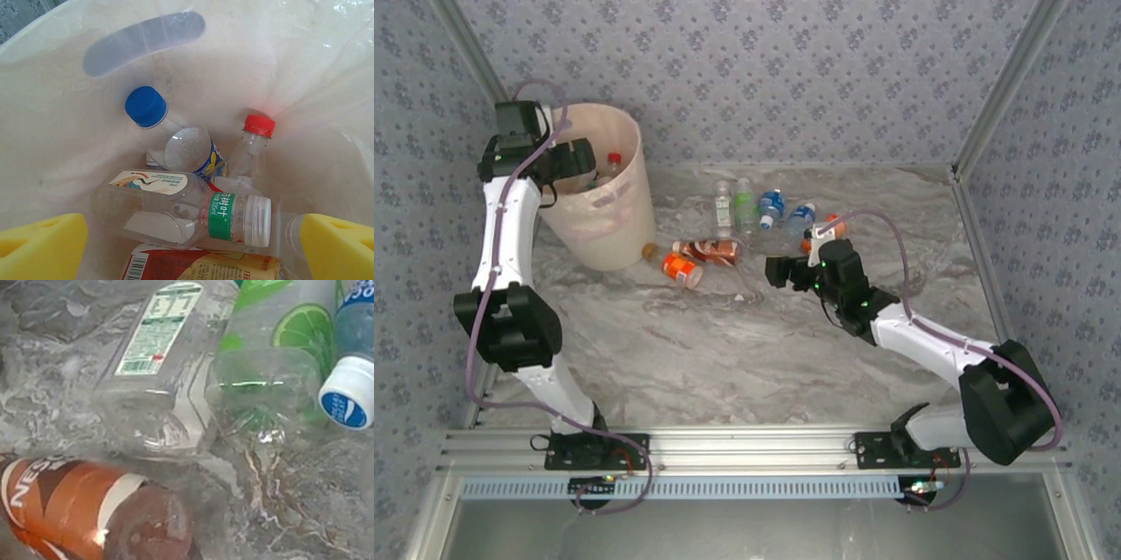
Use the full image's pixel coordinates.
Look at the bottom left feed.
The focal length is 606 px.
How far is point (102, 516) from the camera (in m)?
0.259
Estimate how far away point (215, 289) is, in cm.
34.5
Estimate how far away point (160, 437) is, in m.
0.336
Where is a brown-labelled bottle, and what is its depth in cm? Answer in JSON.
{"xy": [85, 520], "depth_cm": 26.3}
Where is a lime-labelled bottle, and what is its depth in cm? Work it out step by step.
Position in the image: (278, 319)
Endpoints: (232, 314), (332, 335)
Size in the image = √((332 − 232)² + (335 − 314)²) = 102 px
Actual size ≈ 5.4 cm
Depth = focal length × actual size ÷ size in the image = 606 × 5.4 ÷ 102 = 32.1 cm
